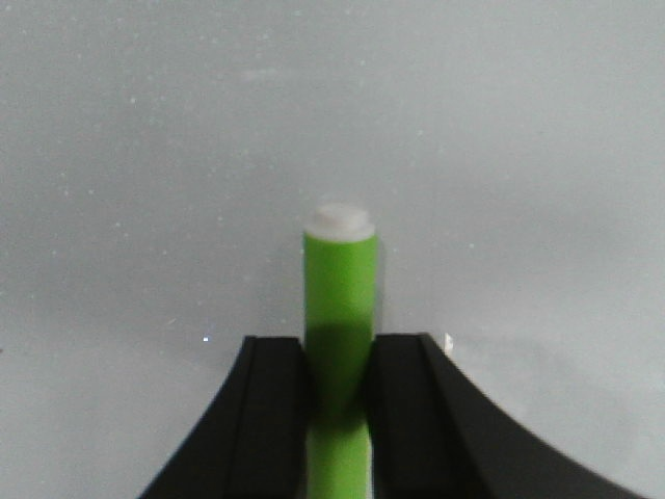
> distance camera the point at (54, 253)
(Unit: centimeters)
11.9 cm
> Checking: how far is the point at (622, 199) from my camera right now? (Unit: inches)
4.6 in
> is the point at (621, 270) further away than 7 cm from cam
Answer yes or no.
yes
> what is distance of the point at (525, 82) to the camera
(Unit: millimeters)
110 mm
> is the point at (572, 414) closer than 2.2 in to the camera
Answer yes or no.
no
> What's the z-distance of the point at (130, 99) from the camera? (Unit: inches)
4.3 in
